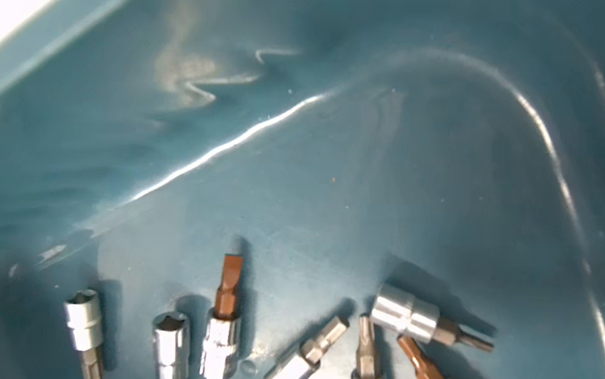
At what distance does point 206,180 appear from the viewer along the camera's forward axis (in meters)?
0.13

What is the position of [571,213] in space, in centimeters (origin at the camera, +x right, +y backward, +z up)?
(6.6, -10.0, -0.6)

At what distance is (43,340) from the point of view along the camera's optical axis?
0.555 ft

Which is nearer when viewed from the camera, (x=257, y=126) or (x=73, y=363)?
(x=257, y=126)

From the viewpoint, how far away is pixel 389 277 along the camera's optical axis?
11.9 centimetres

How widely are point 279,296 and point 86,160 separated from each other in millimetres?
65

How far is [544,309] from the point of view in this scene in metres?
0.11

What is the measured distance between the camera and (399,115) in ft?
0.36

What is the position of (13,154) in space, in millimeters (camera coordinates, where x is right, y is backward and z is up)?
(-67, -106, 7)

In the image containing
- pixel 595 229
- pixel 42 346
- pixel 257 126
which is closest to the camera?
pixel 595 229

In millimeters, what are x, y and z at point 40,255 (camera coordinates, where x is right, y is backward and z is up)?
(-94, -161, -23)

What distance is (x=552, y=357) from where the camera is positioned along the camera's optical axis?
10.7 centimetres

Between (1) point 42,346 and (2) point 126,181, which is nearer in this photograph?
(2) point 126,181

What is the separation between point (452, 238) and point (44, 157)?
0.11 m

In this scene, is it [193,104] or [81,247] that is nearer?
[193,104]

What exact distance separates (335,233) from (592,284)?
0.07 metres

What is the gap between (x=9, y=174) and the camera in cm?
11.5

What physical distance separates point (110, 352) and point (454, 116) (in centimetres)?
14.1

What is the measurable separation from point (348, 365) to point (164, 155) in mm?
81

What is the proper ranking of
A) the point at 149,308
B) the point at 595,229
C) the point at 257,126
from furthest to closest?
the point at 149,308 → the point at 257,126 → the point at 595,229

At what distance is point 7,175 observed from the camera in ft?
0.38

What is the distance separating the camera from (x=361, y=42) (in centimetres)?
10.8

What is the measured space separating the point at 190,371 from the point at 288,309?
0.152 ft
